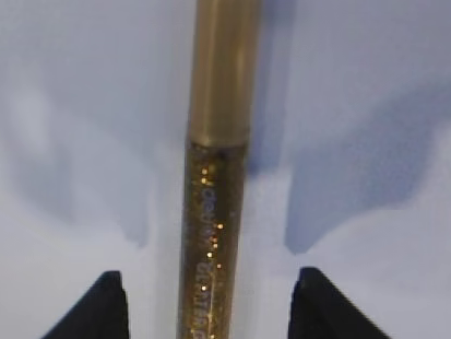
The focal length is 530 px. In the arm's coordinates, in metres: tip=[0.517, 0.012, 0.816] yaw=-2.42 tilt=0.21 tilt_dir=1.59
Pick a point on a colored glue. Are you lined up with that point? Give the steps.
Colored glue: pixel (211, 205)
Spot straight below the gripper: (210, 262)
Gap right in the image ≈ 0.000 m
Gap up in the image ≈ 0.016 m
Image right, in the arm's axes = (cos(yaw), sin(yaw)) = (cos(-2.42), sin(-2.42)) = (-0.751, -0.661)
Image up, in the arm's axes = (-sin(yaw), cos(yaw)) = (0.661, -0.751)
Move = gap right * image right + gap up * image up = 0.000 * (-0.751, -0.661) + 0.016 * (0.661, -0.751) = (0.011, -0.012) m
Target = tip + move = (0.517, 0.012) + (0.011, -0.012) = (0.528, 0.000) m
Length of the move = sqrt(0.011^2 + (-0.012)^2) = 0.016 m
Lined up (within 0.02 m)? 0.016 < 0.02, so yes
